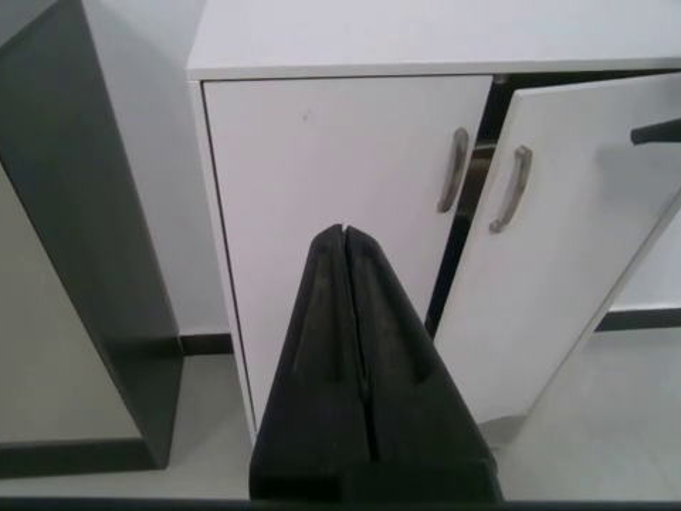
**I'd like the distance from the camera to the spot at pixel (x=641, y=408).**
Roughly 949 mm from the viewpoint.

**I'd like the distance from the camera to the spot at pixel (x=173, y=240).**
Roughly 776 mm from the viewpoint.

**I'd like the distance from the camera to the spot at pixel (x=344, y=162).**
Roughly 420 mm from the viewpoint.

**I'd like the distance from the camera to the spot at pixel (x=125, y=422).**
Roughly 672 mm from the viewpoint.

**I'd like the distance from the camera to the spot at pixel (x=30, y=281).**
Roughly 469 mm from the viewpoint.

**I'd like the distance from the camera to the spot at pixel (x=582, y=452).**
Roughly 885 mm from the viewpoint.

